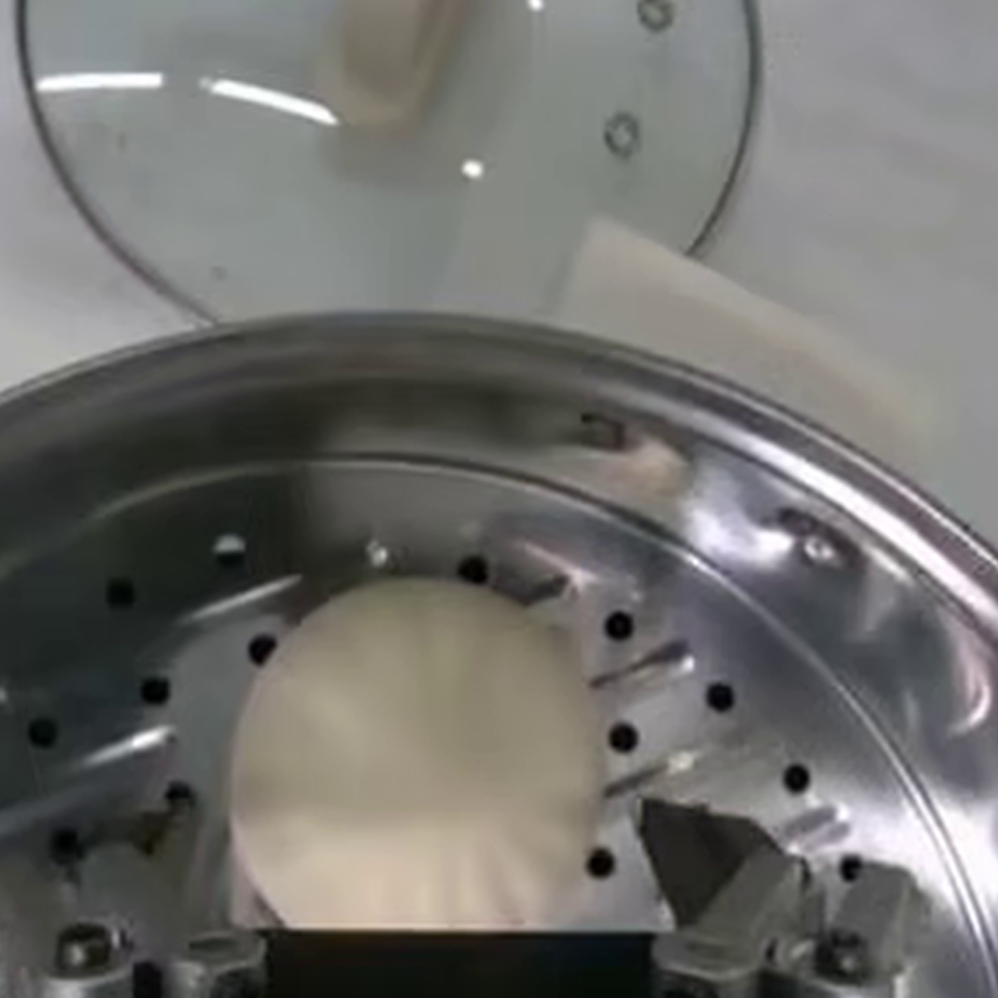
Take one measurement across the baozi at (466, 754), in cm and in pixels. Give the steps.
True span ≈ 7.3 cm
Opposite edges: (232, 754), (607, 754)
Apparent span = 607 − 232 = 375 px
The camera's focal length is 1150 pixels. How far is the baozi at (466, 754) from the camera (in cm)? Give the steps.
Depth = focal length × true span ÷ apparent span = 1150 × 7.3 ÷ 375 = 22.4 cm
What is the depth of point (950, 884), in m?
0.243
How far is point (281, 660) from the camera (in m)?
0.225
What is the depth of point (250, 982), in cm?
15.0
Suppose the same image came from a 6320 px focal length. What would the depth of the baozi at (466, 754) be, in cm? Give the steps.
Depth = focal length × true span ÷ apparent span = 6320 × 7.3 ÷ 375 = 123.0 cm
